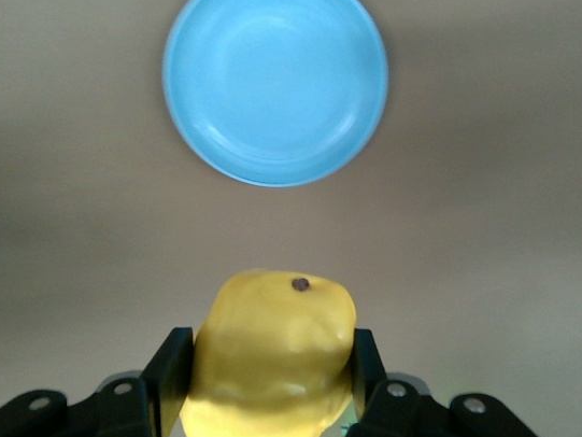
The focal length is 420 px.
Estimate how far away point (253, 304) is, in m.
0.149
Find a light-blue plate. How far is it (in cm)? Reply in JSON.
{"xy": [275, 60], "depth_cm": 38.2}
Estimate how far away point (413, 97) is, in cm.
40.9
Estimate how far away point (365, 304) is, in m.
0.520
